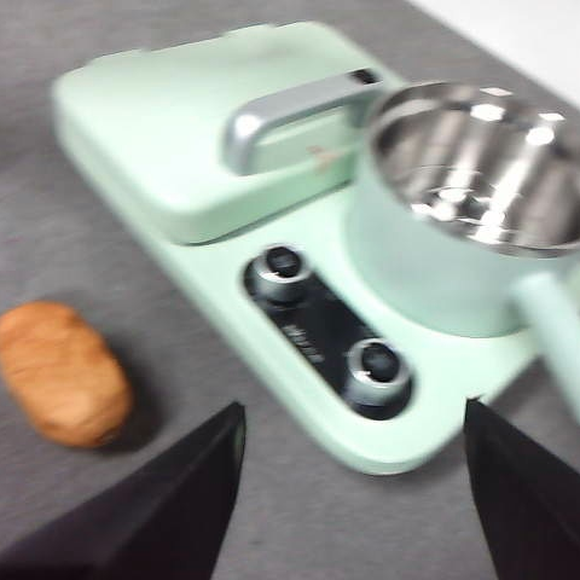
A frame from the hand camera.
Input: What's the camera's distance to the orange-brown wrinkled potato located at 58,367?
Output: 11.4 inches
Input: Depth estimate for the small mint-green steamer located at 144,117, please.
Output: 14.3 inches
